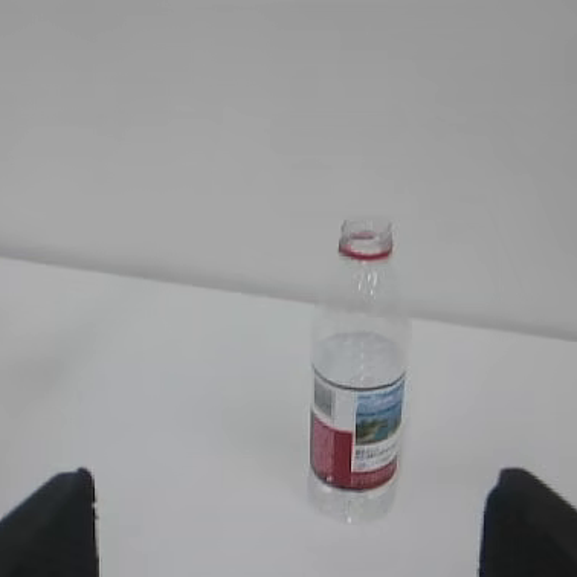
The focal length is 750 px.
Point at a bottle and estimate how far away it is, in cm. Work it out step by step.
Pixel: (359, 335)
Endpoints: (314, 367), (405, 373)
Size in the image = √((405 - 314)² + (373 - 367)²) = 91 px
True size ≈ 5.7 cm
Distance = focal length · true size / size in the image = 750 · 5.7 / 91 = 47.0 cm
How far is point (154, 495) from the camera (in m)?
0.55
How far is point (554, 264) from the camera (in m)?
0.70
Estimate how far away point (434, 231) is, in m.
0.71
